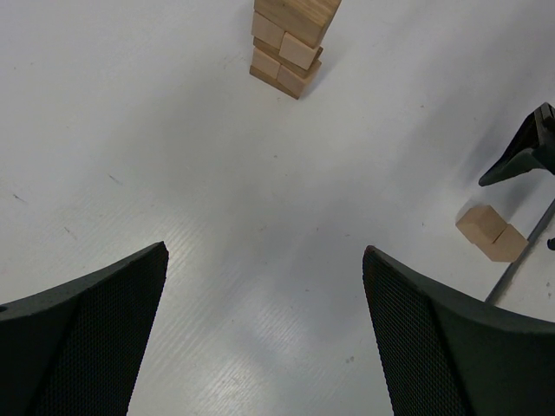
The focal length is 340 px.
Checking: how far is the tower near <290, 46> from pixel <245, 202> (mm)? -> Just about 151 mm.
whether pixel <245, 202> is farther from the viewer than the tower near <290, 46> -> Yes
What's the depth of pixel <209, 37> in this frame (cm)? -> Roughly 36.1 cm from the viewpoint.
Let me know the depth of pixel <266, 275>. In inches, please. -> The depth is 13.5 in.
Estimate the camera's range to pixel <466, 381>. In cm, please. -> It's about 6.7 cm away.
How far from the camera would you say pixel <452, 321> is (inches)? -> Somewhere near 2.9 in.
